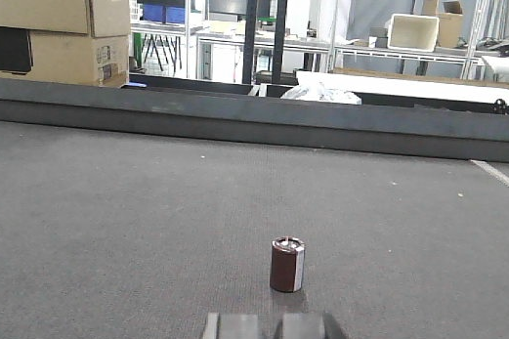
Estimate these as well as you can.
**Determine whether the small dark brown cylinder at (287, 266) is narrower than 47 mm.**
Yes

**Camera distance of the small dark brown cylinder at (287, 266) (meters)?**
0.411 m

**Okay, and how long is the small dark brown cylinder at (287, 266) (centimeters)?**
4.9 cm

